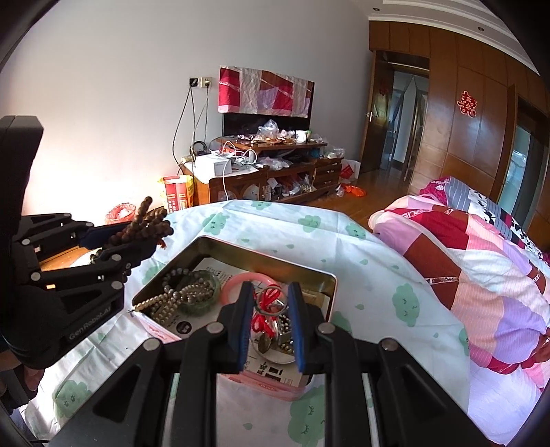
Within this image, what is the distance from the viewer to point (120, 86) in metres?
0.845

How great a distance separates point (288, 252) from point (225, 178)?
0.965m

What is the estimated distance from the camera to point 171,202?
1.310m

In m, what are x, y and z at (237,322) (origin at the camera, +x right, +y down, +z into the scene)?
(-0.013, 0.036, 0.081)

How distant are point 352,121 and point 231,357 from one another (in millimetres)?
3009

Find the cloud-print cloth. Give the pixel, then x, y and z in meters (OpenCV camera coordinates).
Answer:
(282, 224), at (0.026, -0.020, 0.400)

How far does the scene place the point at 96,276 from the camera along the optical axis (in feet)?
0.306

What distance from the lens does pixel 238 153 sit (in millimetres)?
1369

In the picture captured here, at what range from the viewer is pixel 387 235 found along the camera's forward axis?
20.46 inches

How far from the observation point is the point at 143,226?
14.9cm

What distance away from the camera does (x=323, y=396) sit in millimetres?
156

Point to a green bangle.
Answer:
(215,293)

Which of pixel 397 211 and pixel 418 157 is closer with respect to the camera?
pixel 397 211

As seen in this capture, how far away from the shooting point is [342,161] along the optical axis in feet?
8.046

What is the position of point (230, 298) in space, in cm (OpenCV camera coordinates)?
(-4.8, 8.1, 25.5)

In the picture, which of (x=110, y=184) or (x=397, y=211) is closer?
(x=397, y=211)

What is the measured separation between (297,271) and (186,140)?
1.466 metres

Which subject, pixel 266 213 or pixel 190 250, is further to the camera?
pixel 266 213

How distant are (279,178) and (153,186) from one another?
3.239ft
